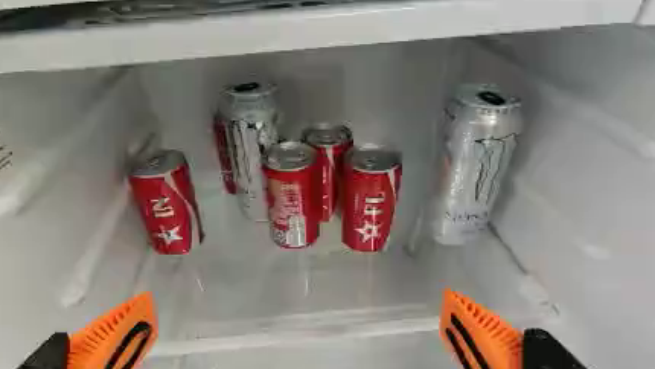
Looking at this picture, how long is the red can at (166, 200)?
108 millimeters.
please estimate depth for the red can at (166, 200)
355 millimeters.
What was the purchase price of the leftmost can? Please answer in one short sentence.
The purchase price cannot be determined from the photo.
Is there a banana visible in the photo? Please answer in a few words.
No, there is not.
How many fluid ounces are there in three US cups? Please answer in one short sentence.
Three US cups equal 24 US fluid ounces.
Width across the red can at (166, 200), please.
56 millimeters.
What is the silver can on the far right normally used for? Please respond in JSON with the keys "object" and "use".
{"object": "silver can", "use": "holding a beverage for drinking"}
